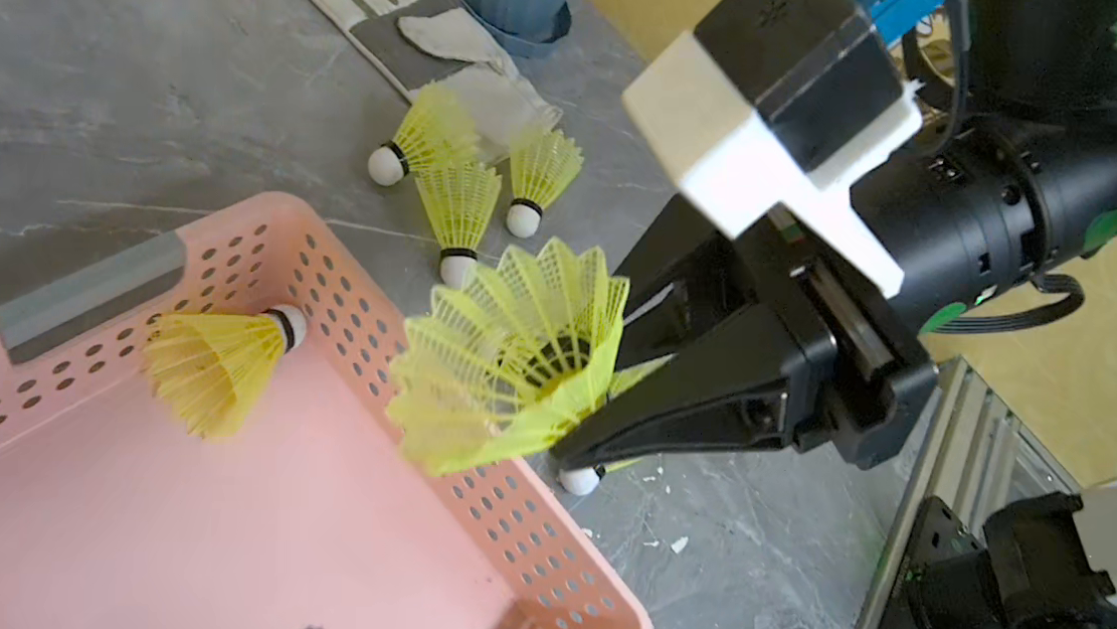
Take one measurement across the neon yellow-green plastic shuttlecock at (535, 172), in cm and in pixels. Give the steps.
True span: about 7.2 cm
Opposite edges: (506, 212), (563, 135)
Span in pixels = sqrt((563 - 506)^2 + (212 - 135)^2) = 96 px
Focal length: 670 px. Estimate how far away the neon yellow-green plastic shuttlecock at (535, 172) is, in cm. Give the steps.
Distance from the camera = focal length * true span / span in pixels = 670 * 7.2 / 96 = 50.2 cm
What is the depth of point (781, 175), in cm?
13.0
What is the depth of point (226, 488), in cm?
34.9
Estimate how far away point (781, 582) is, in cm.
48.5
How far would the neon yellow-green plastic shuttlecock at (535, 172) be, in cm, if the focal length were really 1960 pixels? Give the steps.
Distance from the camera = focal length * true span / span in pixels = 1960 * 7.2 / 96 = 147.0 cm
